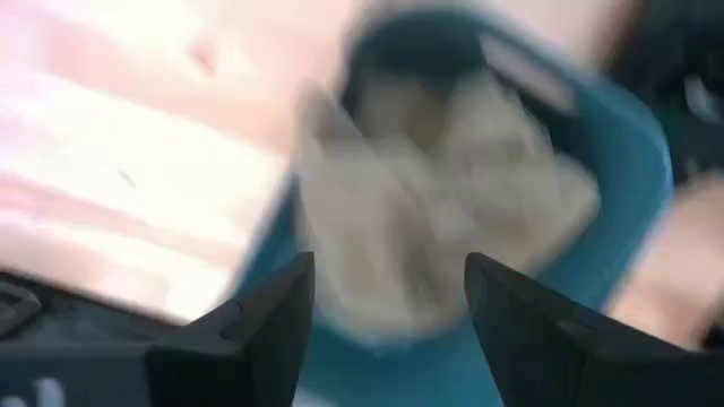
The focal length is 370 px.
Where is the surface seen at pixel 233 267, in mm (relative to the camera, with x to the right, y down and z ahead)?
(-116, 58, 335)

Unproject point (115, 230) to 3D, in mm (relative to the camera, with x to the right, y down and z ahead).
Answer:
(-223, 24, 331)

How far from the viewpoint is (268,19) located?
0.273 meters

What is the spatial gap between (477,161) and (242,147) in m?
0.193

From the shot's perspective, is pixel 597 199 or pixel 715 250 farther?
pixel 715 250

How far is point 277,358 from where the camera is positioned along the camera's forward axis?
69mm

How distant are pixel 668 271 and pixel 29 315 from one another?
56.4 centimetres

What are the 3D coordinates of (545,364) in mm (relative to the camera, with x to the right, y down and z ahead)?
(35, 31, 69)

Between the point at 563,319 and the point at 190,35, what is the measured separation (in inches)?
12.23

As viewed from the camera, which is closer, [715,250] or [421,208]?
[421,208]

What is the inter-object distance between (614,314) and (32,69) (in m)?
0.545

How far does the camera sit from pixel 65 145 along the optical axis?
0.310 m

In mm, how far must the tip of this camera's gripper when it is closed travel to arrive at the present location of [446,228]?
98

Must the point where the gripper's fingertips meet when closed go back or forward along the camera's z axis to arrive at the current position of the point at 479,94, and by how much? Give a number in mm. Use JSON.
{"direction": "forward", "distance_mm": 90}

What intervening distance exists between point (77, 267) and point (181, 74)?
21.5 cm

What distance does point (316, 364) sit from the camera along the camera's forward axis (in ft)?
0.957

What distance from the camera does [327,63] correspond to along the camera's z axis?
0.280 m

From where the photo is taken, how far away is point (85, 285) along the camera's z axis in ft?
1.148

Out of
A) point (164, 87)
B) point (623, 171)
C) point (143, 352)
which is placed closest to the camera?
point (143, 352)

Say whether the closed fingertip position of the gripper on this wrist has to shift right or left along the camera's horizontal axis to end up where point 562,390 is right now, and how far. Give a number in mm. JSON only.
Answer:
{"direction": "right", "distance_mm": 25}

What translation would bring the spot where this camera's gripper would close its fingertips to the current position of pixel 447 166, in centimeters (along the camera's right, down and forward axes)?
(3.6, -3.8, 8.9)

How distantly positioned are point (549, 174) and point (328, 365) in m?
0.218

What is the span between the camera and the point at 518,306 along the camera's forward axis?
78 mm

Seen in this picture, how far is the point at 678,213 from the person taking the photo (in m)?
0.305

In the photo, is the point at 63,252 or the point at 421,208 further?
the point at 63,252

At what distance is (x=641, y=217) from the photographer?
191 millimetres

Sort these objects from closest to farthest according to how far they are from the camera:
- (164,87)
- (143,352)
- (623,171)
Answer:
1. (143,352)
2. (623,171)
3. (164,87)
